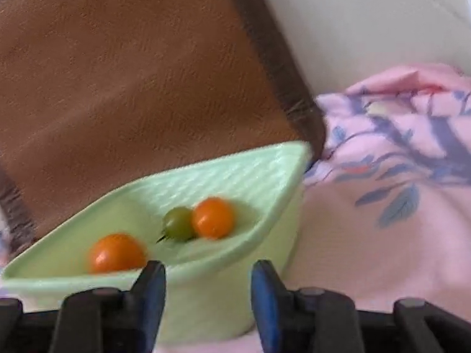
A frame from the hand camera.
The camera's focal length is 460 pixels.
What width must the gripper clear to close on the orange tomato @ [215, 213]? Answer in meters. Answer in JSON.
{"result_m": 0.030}
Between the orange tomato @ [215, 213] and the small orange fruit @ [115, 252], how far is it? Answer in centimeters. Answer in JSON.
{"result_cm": 7.9}
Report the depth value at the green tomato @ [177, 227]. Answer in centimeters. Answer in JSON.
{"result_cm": 34.1}
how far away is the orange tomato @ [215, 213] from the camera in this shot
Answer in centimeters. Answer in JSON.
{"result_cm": 32.5}
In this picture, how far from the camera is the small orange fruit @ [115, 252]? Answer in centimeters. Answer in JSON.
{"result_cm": 28.3}
